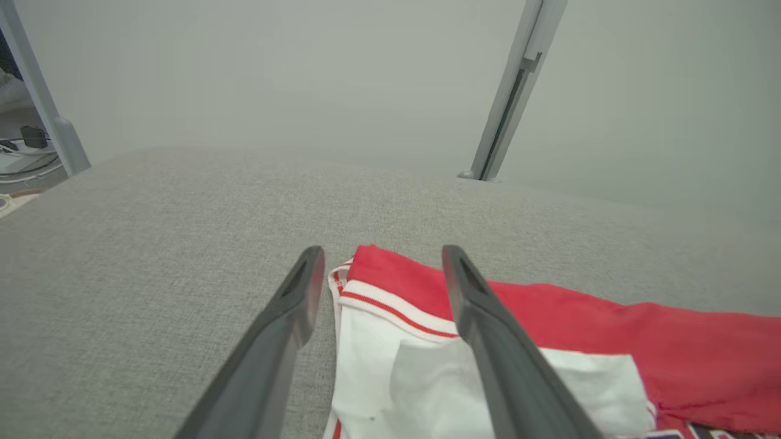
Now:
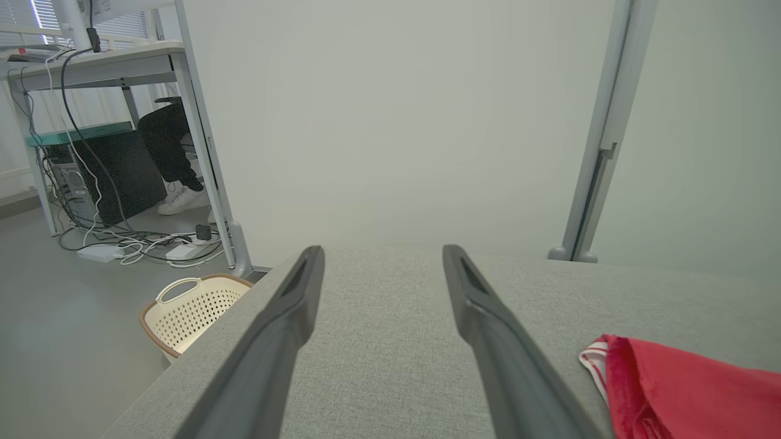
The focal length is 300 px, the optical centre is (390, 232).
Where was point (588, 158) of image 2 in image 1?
[510, 69]
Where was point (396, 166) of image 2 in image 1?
[285, 50]
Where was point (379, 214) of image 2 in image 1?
[265, 117]
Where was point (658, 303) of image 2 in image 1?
[566, 225]
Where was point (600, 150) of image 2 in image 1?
[524, 60]
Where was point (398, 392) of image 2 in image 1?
[202, 356]
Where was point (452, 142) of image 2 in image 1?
[358, 24]
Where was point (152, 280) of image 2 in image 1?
out of view
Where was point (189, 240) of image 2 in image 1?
[13, 147]
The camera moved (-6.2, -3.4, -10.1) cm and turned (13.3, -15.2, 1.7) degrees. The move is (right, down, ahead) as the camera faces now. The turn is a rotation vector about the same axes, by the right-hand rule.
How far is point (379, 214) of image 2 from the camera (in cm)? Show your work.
In image 1: (265, 117)
Lens distortion: small
Corrected for the turn = (265, 117) rotated by (-13.3, 15.2, -1.7) degrees = (353, 199)
Shift in x = 353 - 379 = -26 px
Pixels from centre = 353 - 390 = -37 px
Depth = (focal length · move right - pixels from centre · move ahead) / shift = (300 · (-6.2) - (-37) · (-10.1)) / (-26) = (-1860 - 373.7) / (-26) = -2233.7 / (-26) = 85.9 cm
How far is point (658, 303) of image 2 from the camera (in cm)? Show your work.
In image 1: (566, 225)
Lens distortion: too large to triangulate
Estimated depth ≈ 34.9 cm
